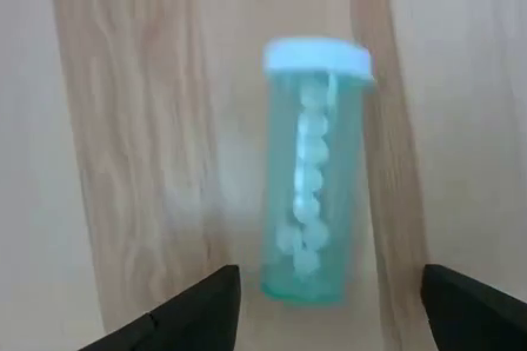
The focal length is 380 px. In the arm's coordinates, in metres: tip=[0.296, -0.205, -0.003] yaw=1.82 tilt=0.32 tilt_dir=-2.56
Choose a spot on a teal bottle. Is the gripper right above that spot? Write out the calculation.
Teal bottle: pixel (312, 177)
Going straight down, the gripper lands at: (331, 281)
Error right in the picture ≈ -0.005 m
Error up in the picture ≈ 0.029 m
Picture right, in the arm's axes = (cos(yaw), sin(yaw)) = (cos(1.82), sin(1.82)) = (-0.247, 0.969)
Picture up, in the arm's axes = (-sin(yaw), cos(yaw)) = (-0.969, -0.247)
Move = error right * picture right + error up * picture up = -0.005 * (-0.247, 0.969) + 0.029 * (-0.969, -0.247) = (-0.027, -0.012) m
New position = tip + move = (0.296, -0.205) + (-0.027, -0.012) = (0.269, -0.217) m
Distance to move = sqrt((-0.027)^2 + (-0.012)^2) = 0.030 m
Lined up (within 0.02 m)? 0.030 >= 0.02, so no
